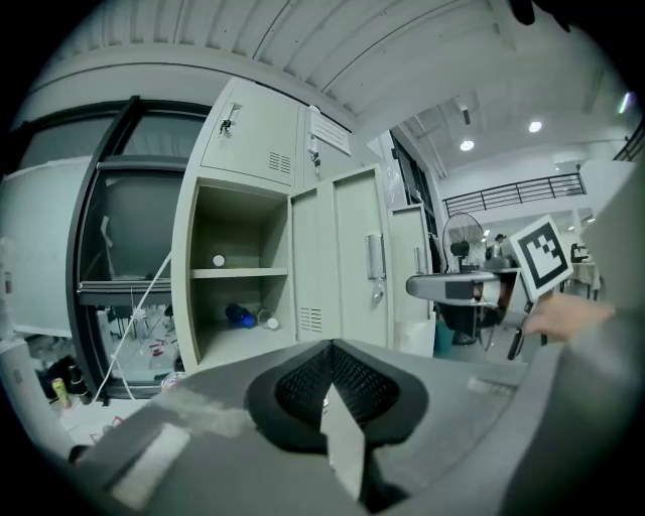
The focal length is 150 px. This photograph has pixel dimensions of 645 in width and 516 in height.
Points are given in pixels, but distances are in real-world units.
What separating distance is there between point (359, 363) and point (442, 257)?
276.1 centimetres

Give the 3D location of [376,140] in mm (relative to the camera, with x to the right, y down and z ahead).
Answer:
(715, -1773, 1799)

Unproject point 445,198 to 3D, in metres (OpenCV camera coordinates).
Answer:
(4.670, -2.552, 4.822)

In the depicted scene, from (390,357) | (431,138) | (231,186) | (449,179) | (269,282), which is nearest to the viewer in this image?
(390,357)

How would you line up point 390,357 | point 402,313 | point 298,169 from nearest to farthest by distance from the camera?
point 390,357 < point 298,169 < point 402,313

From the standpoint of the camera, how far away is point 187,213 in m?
0.246

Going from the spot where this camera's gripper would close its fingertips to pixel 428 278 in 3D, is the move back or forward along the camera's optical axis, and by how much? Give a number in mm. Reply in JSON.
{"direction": "forward", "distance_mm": 42}

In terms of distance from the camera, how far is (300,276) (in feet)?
1.287

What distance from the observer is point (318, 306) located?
360 mm

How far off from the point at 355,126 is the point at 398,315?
5.997ft

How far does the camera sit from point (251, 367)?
0.207ft

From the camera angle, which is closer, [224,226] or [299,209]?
[299,209]

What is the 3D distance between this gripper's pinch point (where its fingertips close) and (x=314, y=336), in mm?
289

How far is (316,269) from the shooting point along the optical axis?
0.364 metres

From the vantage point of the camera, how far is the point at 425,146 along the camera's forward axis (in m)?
3.695

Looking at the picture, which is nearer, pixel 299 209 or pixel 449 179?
pixel 299 209

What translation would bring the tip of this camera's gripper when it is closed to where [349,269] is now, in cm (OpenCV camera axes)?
(4.1, -3.9, 21.9)

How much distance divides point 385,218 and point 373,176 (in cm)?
10.8

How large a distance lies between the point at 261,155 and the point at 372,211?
342mm

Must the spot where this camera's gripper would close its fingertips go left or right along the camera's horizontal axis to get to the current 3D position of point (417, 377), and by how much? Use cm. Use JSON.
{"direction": "right", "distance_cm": 3.2}

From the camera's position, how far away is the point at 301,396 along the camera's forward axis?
66 millimetres

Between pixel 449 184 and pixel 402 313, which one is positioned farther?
pixel 449 184

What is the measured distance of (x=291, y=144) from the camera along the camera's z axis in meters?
0.419

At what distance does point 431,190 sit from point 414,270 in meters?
6.037

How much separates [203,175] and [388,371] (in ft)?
1.474

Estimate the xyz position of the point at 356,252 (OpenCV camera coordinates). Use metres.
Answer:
(0.063, -0.022, 0.323)

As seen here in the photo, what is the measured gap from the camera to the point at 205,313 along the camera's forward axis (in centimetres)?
53.4
